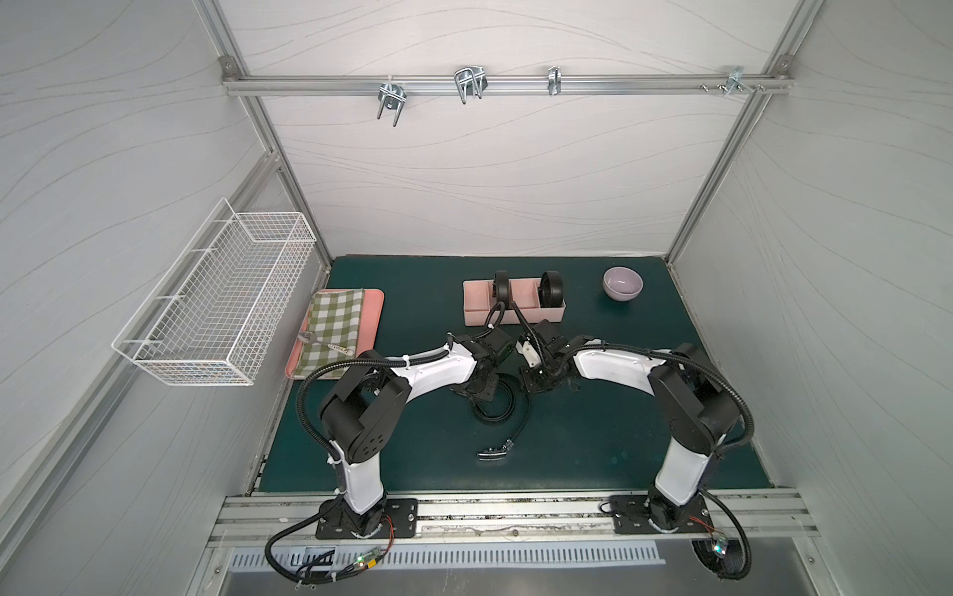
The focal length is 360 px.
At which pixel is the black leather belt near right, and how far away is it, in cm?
(500, 289), 98.5 cm
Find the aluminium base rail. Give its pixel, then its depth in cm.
(255, 518), 76.1 cm
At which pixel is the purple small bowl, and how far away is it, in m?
(620, 283), 1.138 m
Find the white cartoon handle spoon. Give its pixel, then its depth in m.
(306, 336), 1.001 m
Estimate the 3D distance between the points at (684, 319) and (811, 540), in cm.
56.0
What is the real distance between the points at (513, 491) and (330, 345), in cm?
60.4
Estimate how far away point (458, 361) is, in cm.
61.9
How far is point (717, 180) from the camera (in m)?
1.020
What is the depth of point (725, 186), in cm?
102.0
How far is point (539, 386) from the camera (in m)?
0.831
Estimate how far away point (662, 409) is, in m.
0.517
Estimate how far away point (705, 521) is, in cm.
75.3
